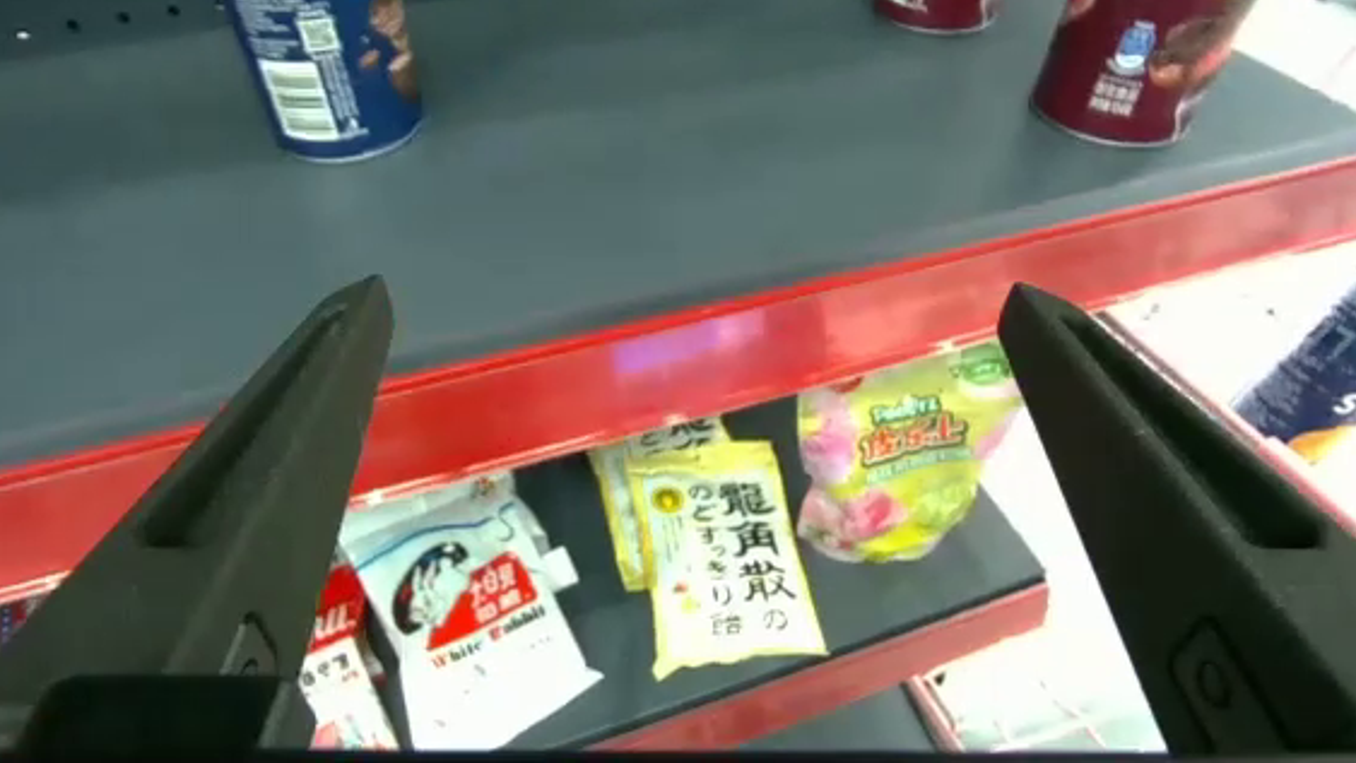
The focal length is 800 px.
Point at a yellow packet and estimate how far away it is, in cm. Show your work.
Position in the image: (730, 595)
Endpoints: (704, 445), (739, 661)
Span in pixels = sqrt((739 - 704)^2 + (661 - 445)^2) = 219 px
Physical span: about 18.3 cm
Distance = focal length * physical span / span in pixels = 800 * 18.3 / 219 = 66.8 cm
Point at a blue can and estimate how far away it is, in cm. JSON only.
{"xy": [1347, 374], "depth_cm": 48.7}
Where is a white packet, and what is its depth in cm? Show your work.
Position in the image: (454, 571)
Endpoints: (395, 649), (552, 594)
Span in pixels = sqrt((552 - 395)^2 + (649 - 594)^2) = 166 px
Physical span: about 11.8 cm
Distance = focal length * physical span / span in pixels = 800 * 11.8 / 166 = 56.9 cm
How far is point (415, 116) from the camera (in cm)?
35.1
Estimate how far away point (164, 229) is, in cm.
31.1
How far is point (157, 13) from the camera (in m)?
0.426
